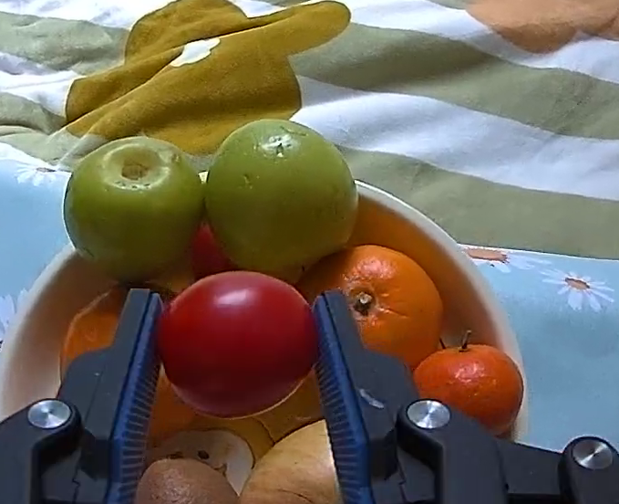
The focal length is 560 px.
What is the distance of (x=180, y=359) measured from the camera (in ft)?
0.357

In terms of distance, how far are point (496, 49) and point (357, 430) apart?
525 mm

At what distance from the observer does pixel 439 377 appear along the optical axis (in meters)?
0.171

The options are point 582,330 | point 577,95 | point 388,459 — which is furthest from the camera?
point 577,95

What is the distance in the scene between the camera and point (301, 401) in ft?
0.712

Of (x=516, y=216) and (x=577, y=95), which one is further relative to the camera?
(x=577, y=95)

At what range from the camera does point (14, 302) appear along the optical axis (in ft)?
0.818

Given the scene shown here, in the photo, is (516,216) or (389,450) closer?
(389,450)

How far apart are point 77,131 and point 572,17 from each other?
0.551 metres

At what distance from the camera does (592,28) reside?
1.730ft

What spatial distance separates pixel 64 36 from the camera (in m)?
0.594

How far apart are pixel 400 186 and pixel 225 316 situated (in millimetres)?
382

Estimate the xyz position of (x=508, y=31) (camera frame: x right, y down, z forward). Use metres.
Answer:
(0.211, -0.217, 0.521)

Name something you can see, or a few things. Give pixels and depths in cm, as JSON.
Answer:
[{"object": "fruit bowl", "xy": [469, 279], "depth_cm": 20.4}, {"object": "red tomato", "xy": [236, 343], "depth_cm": 10.9}]

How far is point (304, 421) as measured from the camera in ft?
0.703

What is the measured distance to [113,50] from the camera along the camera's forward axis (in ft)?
1.915

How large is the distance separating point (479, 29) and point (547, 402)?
422mm

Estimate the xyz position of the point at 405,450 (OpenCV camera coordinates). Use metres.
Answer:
(0.015, 0.030, 0.079)
